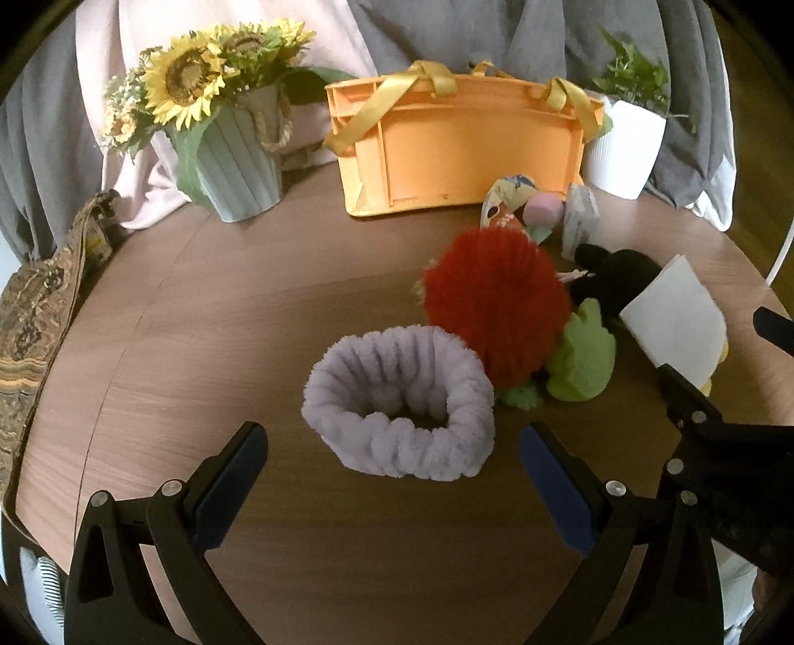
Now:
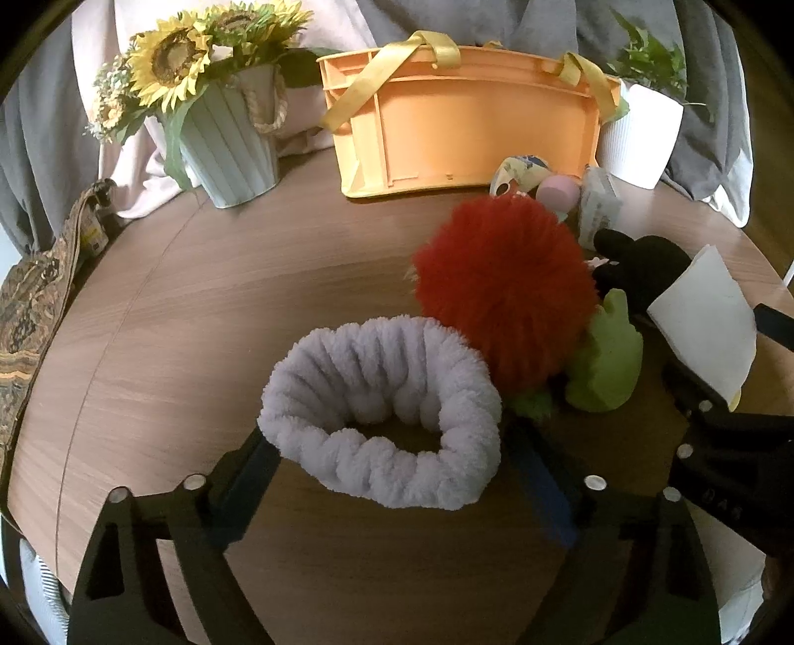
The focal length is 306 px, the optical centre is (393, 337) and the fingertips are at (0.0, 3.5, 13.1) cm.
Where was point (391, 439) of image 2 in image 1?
[411, 420]
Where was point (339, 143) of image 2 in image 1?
[344, 165]
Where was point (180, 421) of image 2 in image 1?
[205, 422]
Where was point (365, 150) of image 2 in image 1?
[369, 172]
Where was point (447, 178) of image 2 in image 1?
[442, 198]
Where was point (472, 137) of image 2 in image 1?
[466, 160]
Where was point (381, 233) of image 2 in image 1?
[383, 249]
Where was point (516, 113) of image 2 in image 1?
[506, 137]
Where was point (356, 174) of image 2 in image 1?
[359, 194]
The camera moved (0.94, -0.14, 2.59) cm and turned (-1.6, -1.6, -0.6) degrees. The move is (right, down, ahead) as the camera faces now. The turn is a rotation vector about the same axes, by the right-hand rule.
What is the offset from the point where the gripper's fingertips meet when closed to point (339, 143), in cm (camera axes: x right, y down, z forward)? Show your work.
Same point in image 1: (344, 165)
Lens distortion: too large to triangulate
Estimated depth ≈ 23.3 cm
Right of the camera ≈ -4.9 cm
Down from the camera ≈ -17.6 cm
From the fingertips = (right, down, depth) − fingertips = (-4.9, -17.6, 23.3) − (0.0, 3.5, 13.1) = (-4.9, -21.1, 10.2) cm
Between the fingers? no
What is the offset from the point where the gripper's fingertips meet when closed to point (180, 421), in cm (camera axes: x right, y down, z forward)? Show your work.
Same point in image 1: (205, 422)
Lens distortion: too large to triangulate
Estimated depth ≈ 14.2 cm
Right of the camera ≈ -12.5 cm
Down from the camera ≈ 4.9 cm
From the fingertips = (right, down, depth) − fingertips = (-12.5, 4.9, 14.2) − (0.0, 3.5, 13.1) = (-12.5, 1.4, 1.1) cm
Between the fingers? no
